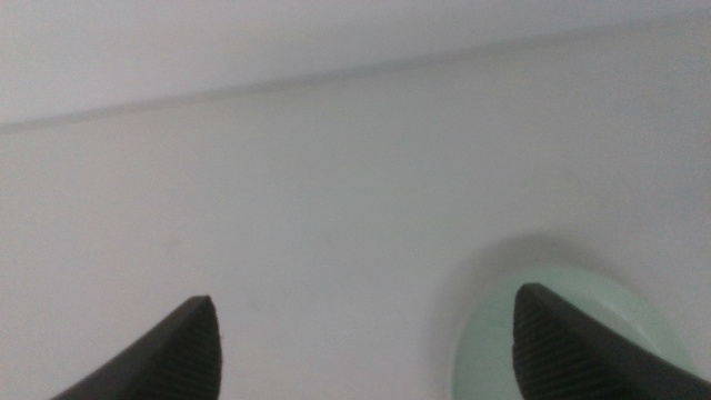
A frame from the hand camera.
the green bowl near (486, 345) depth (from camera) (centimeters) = 35.7
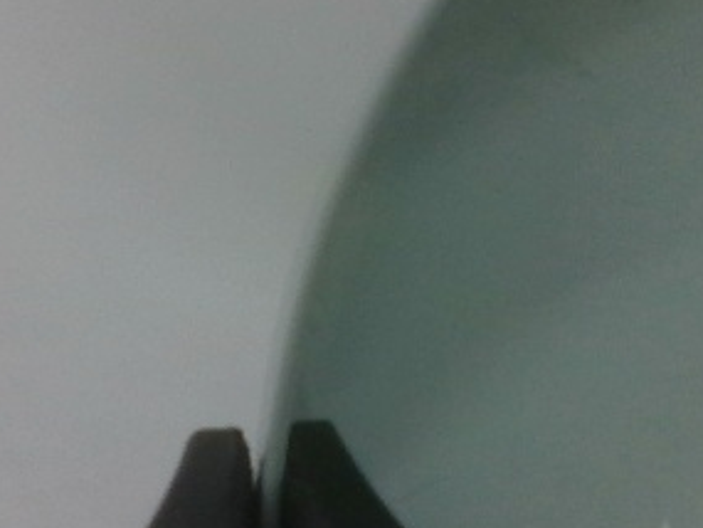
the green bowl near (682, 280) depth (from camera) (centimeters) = 13.9
